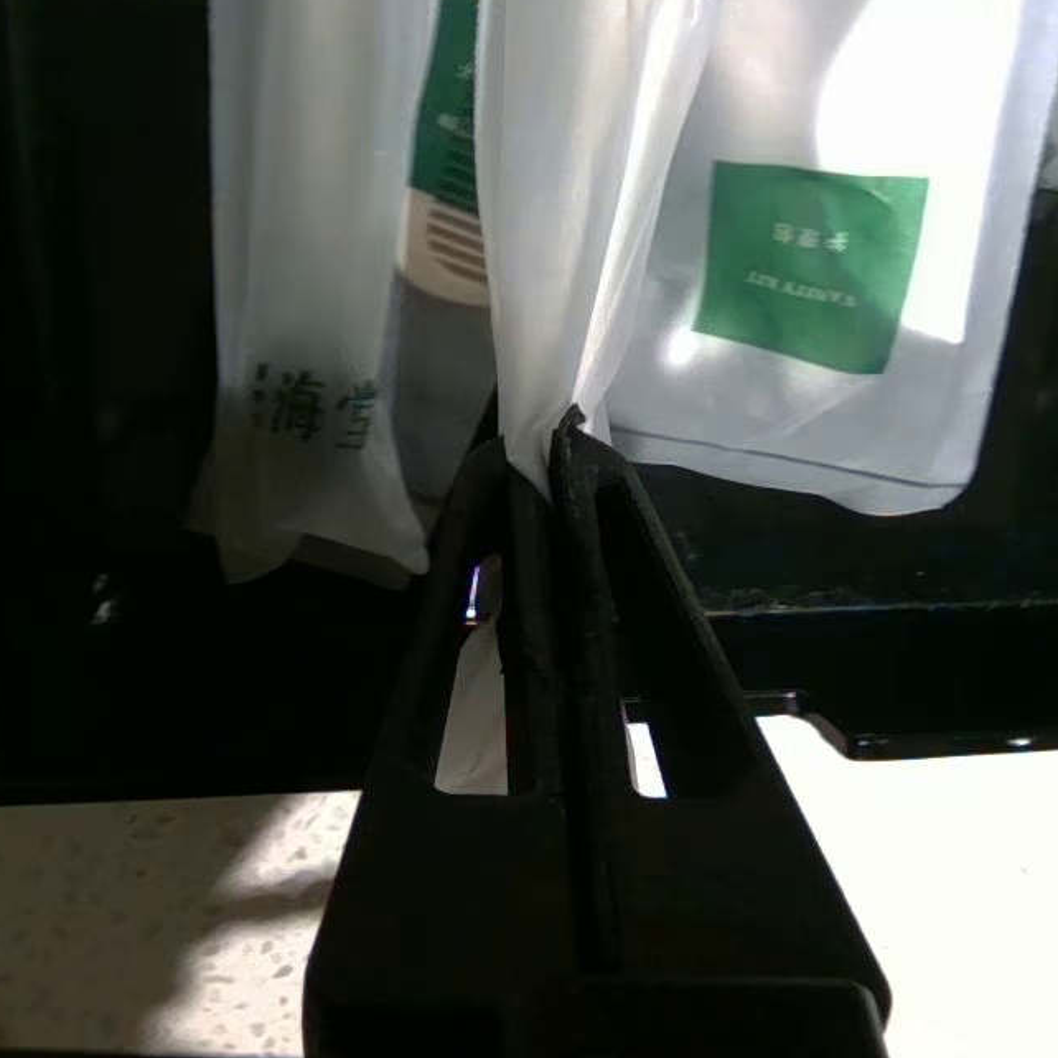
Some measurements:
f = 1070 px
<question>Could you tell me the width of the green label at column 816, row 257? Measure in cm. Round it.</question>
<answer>3 cm</answer>
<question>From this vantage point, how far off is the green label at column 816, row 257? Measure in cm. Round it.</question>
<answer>16 cm</answer>
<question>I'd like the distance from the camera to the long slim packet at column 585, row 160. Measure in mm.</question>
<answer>133 mm</answer>
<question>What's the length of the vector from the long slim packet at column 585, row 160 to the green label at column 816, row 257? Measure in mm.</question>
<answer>45 mm</answer>
